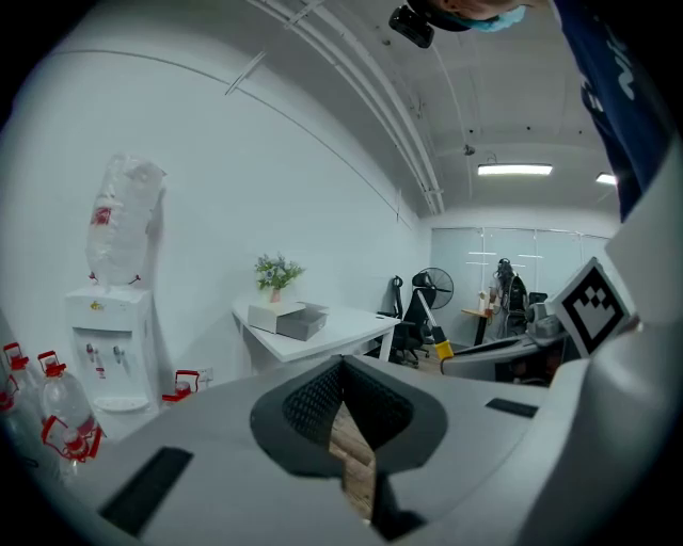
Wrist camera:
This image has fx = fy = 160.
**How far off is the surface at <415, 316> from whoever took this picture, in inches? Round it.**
approx. 72 in

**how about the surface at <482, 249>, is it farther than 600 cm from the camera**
no

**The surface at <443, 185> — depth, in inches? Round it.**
approx. 126 in

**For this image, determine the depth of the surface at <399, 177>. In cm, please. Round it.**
approx. 265 cm

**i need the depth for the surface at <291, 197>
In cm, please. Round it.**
approx. 106 cm

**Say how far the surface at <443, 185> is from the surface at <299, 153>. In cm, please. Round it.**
approx. 367 cm

